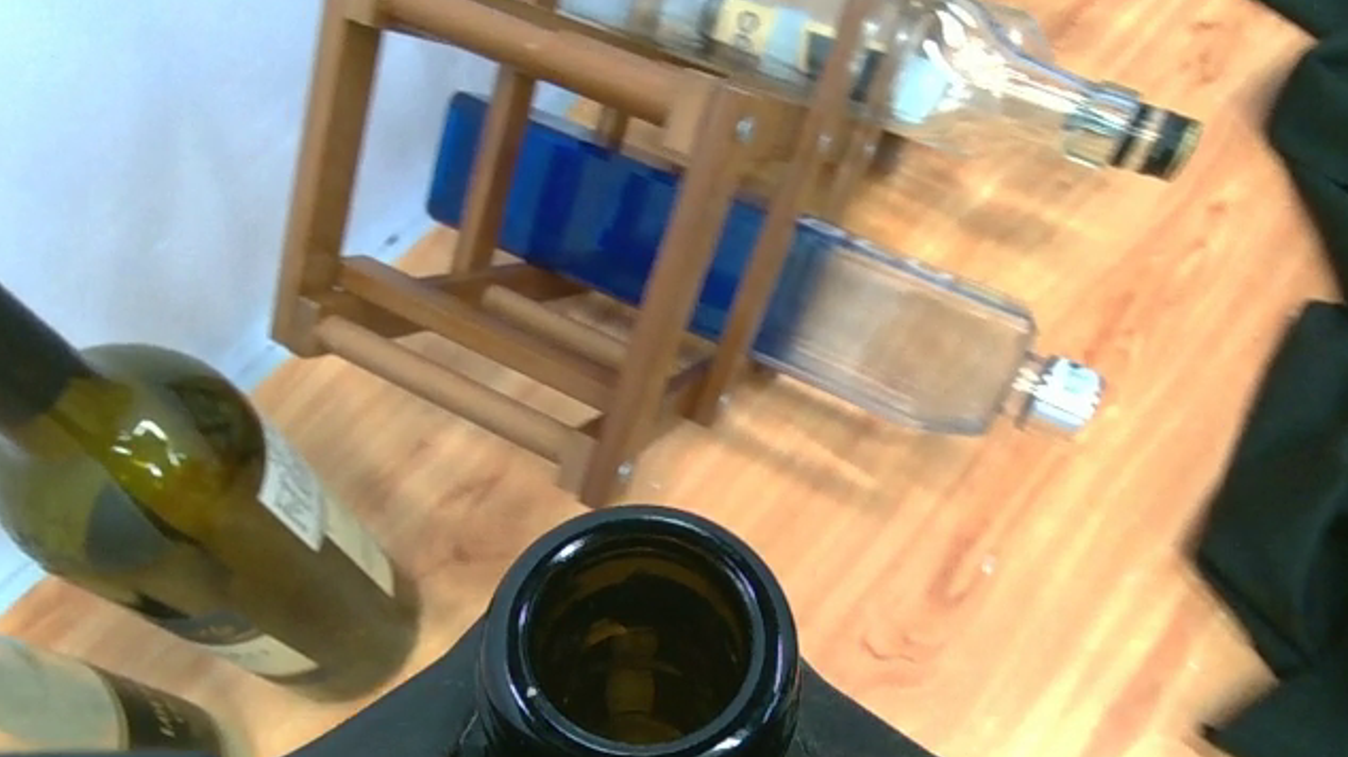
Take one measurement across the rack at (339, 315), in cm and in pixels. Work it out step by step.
Physical span ≈ 17.6 cm
Opposite edges: (285, 245), (785, 245)
Span in the image = 785 - 285 = 500 px
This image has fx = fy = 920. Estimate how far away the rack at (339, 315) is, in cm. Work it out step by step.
Distance from the camera = focal length × physical span / span in the image = 920 × 17.6 / 500 = 32.4 cm
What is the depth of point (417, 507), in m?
0.459
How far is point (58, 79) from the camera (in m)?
0.343
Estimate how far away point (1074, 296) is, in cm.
48.8
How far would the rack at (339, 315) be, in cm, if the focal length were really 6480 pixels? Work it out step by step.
Distance from the camera = focal length × physical span / span in the image = 6480 × 17.6 / 500 = 228.1 cm
